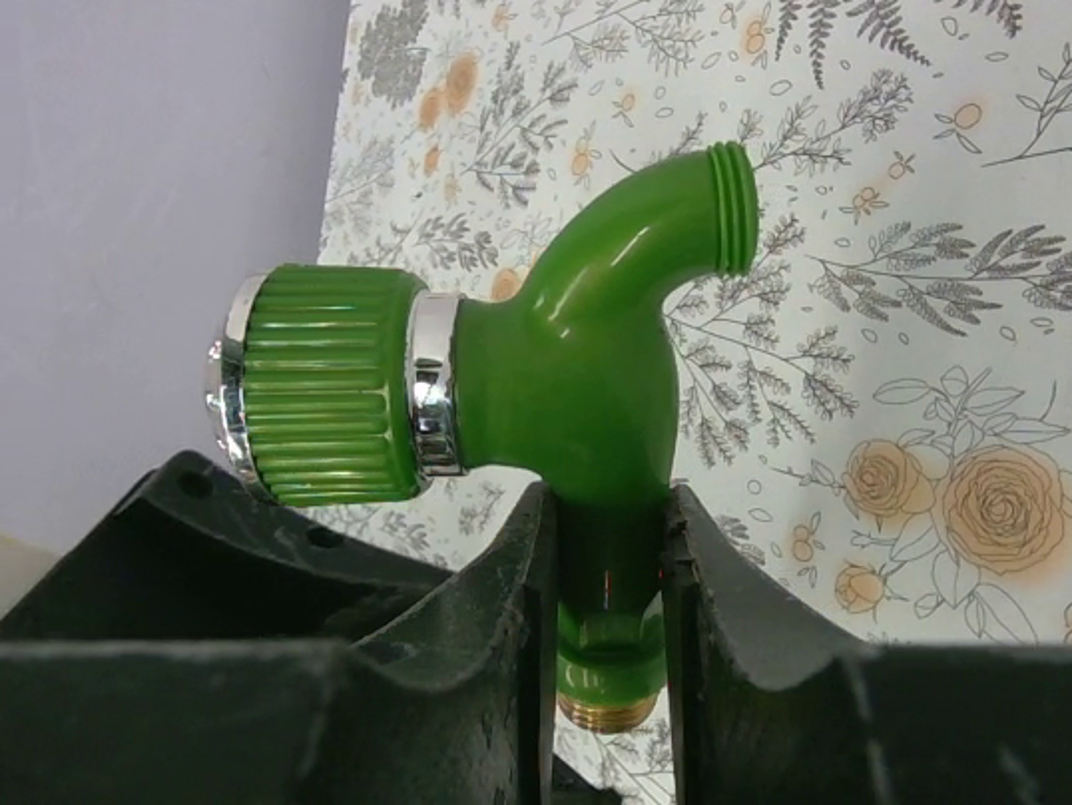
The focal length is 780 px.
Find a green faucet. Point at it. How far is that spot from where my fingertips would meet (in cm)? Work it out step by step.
Where the fingertips would meet: pixel (613, 505), depth ≈ 14.9 cm
Green faucet: pixel (359, 385), depth ≈ 11.2 cm
Forward = object depth − fingertip depth = 11.2 − 14.9 = -3.7 cm
Right of the fingertips ≈ -3.6 cm
Down from the fingertips ≈ -2.2 cm
Distance = √(forward² + right² + down²) = √((-3.7)² + (-3.6)² + (-2.2)²) = 5.6 cm
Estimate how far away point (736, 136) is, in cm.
32.6
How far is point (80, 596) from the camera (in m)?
0.167
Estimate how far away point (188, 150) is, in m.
0.654
